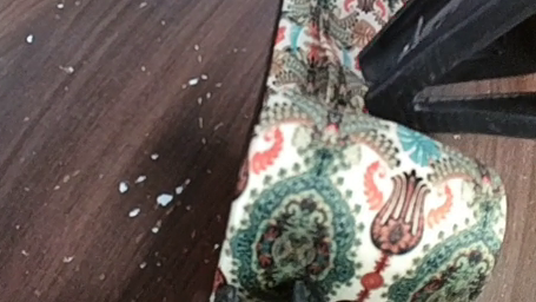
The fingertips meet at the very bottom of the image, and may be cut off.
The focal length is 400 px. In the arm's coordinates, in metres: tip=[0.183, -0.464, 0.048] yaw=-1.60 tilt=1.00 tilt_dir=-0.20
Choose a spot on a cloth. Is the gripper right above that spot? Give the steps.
Cloth: at (351, 202)
Spot straight below the gripper: (270, 298)
Gap right in the picture ≈ 0.008 m
Gap up in the picture ≈ 0.018 m
Picture right, in the arm's axes = (cos(yaw), sin(yaw)) = (cos(-1.60), sin(-1.60)) = (-0.029, -1.000)
Picture up, in the arm's axes = (-sin(yaw), cos(yaw)) = (1.000, -0.029)
Move = gap right × picture right + gap up × picture up = 0.008 × (-0.029, -1.000) + 0.018 × (1.000, -0.029) = (0.018, -0.009) m
Target = tip + move = (0.183, -0.464) + (0.018, -0.009) = (0.201, -0.473) m
Distance to move = √(0.018² + (-0.009)²) = 0.02012 m
Lined up (within 0.02 m)? 0.02012 ≥ 0.02, so no
